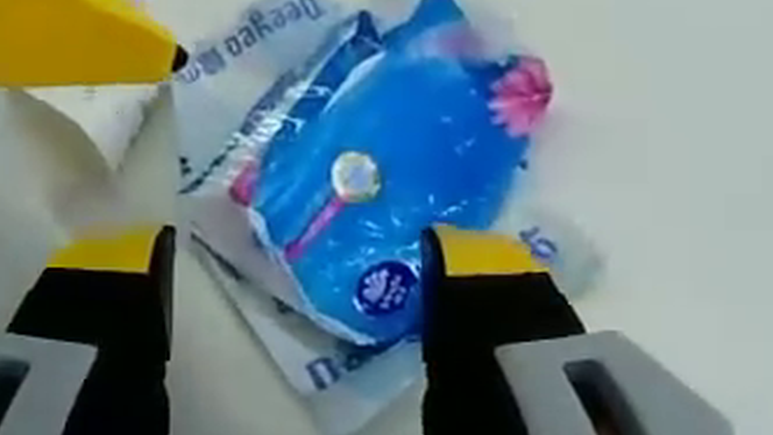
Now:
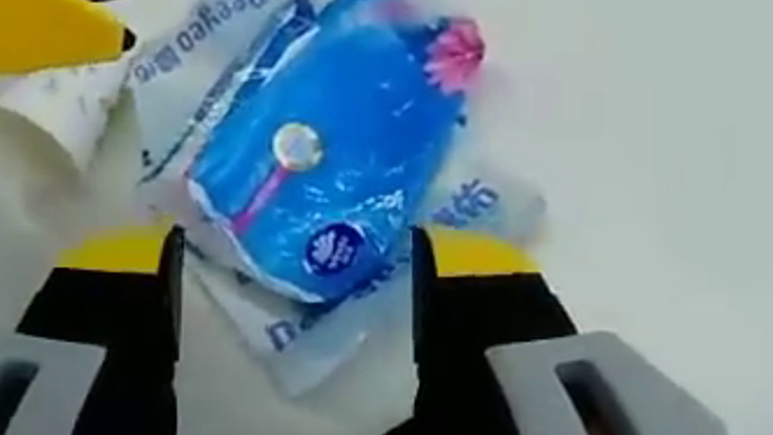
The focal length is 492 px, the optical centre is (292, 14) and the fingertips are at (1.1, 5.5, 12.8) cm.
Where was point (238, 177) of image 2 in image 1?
[296, 206]
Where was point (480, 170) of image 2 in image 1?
[540, 219]
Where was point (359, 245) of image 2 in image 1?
[412, 285]
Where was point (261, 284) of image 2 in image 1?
[309, 320]
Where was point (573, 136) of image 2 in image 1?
[636, 190]
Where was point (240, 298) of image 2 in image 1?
[279, 329]
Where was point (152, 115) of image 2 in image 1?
[193, 119]
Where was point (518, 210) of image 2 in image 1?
[576, 264]
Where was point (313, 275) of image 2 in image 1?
[363, 314]
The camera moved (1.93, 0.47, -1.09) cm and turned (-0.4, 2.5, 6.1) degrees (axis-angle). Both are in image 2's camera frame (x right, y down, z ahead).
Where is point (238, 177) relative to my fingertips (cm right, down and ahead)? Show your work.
In image 1: (296, 206)
Lens distortion: small
Corrected for the turn = (296, 206) rotated by (0.4, -2.5, -6.1) degrees = (295, 202)
Parallax in x = 295 - 238 = 57 px
Pixels from centre = 295 - 292 = 3 px
Depth = (focal length × move right - pixels from centre × move ahead) / parallax = (492 × 1.93 - 3 × (-1.09)) / 57 = (949.56 - (-3.27)) / 57 = 952.83 / 57 = 16.7 cm
Right of the camera ≈ -1.9 cm
Down from the camera ≈ 5.8 cm
From the fingertips = (right, down, depth) - fingertips = (-1.9, 5.8, 16.7) - (1.1, 5.5, 12.8) = (-3.0, 0.3, 3.9) cm
Between the fingers? no
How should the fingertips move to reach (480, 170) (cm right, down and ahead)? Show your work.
In image 1: (540, 219)
Lens distortion: too large to triangulate
Depth by eye ≈ 16.2 cm
Right of the camera ≈ 6.8 cm
Down from the camera ≈ 5.7 cm
From the fingertips = (right, down, depth) - fingertips = (6.8, 5.7, 16.2) - (1.1, 5.5, 12.8) = (5.7, 0.2, 3.4) cm
Between the fingers? no
